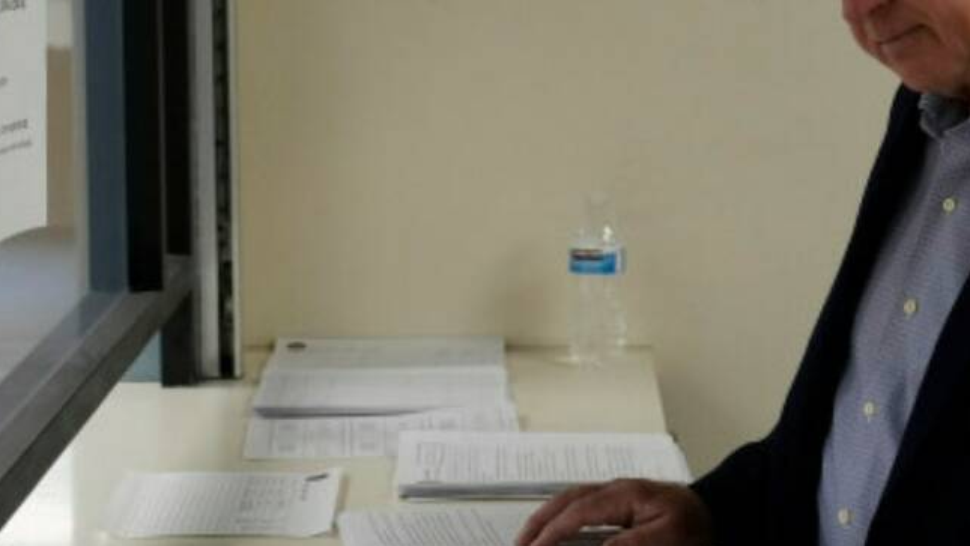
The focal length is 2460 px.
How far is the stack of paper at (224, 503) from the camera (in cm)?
263.1
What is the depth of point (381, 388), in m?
3.18
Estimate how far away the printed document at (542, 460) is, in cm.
280.5
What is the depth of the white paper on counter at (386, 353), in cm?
341.4
